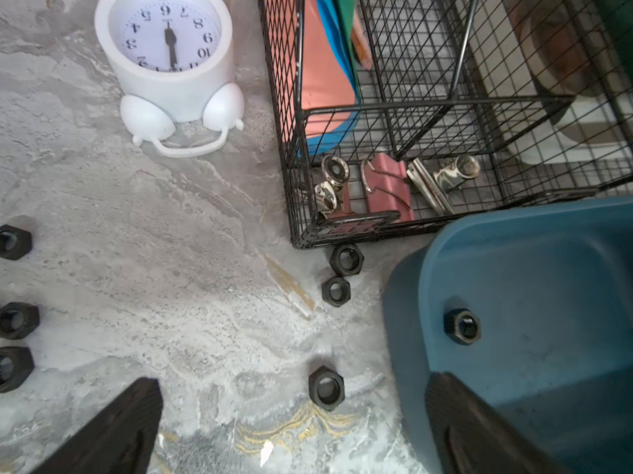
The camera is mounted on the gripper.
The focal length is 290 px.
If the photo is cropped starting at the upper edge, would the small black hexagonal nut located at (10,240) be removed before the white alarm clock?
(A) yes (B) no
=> (B) no
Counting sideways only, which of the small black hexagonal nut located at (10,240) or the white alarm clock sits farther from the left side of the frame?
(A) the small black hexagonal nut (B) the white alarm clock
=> (B) the white alarm clock
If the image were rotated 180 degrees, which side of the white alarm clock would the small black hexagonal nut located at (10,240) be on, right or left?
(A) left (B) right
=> (B) right
